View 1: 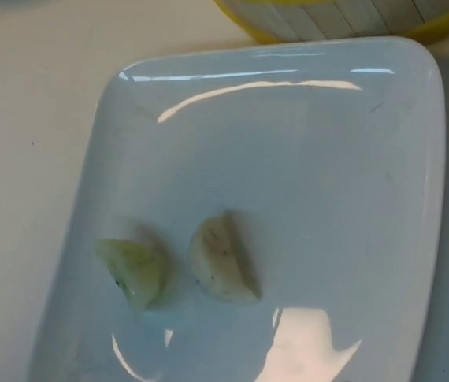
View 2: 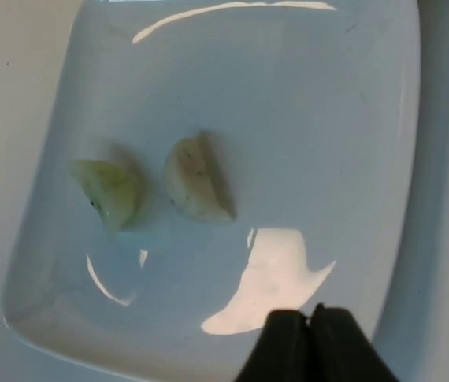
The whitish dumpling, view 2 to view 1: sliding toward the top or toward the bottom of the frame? toward the bottom
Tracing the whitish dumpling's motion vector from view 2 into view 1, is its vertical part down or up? down
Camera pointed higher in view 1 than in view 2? yes
